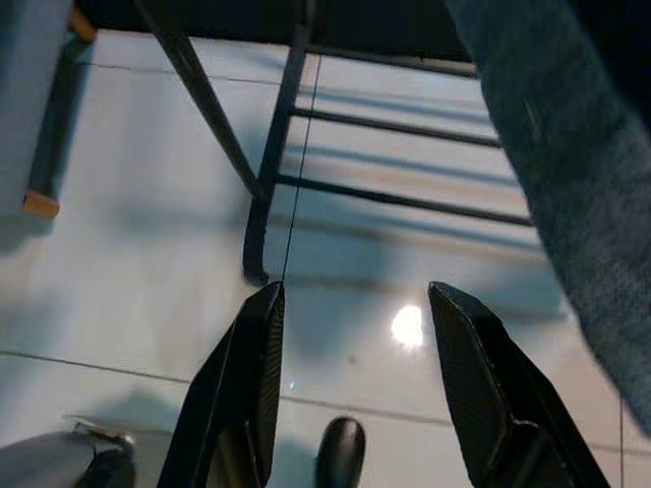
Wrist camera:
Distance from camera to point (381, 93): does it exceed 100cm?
No

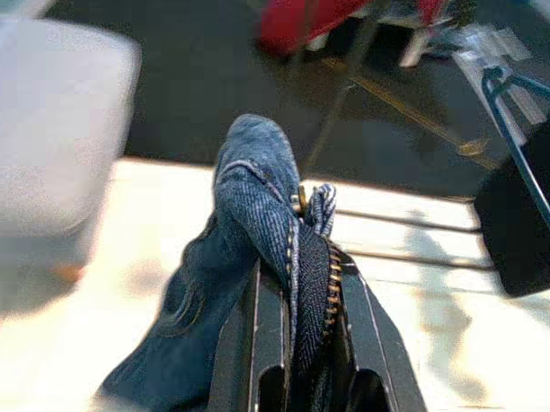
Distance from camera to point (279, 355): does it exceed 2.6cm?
Yes

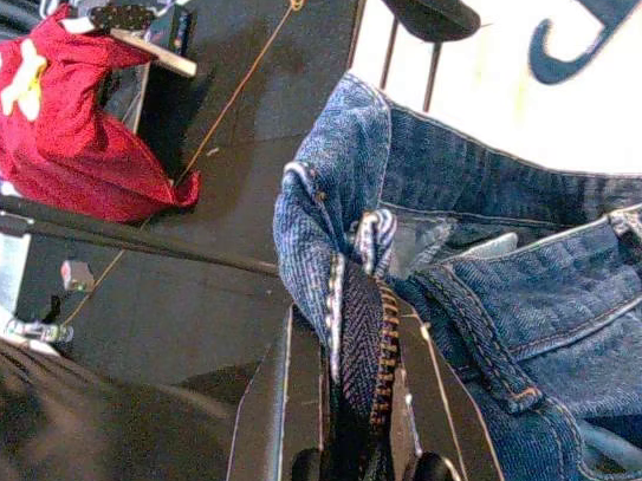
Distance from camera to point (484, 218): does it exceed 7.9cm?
Yes

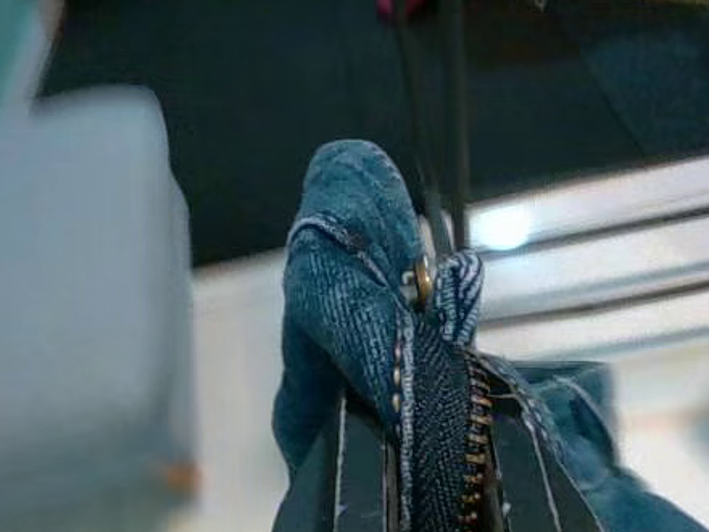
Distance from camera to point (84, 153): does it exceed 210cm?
No

